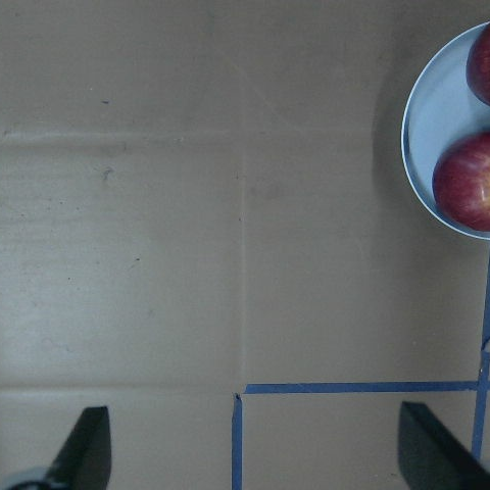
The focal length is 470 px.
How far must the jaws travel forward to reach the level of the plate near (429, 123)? 10.5 inches.
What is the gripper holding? Nothing
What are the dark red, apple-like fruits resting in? A pale blue dish
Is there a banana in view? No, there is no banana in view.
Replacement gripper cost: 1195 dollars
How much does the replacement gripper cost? The replacement gripper costs 1195 dollars.
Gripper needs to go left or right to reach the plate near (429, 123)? Right.
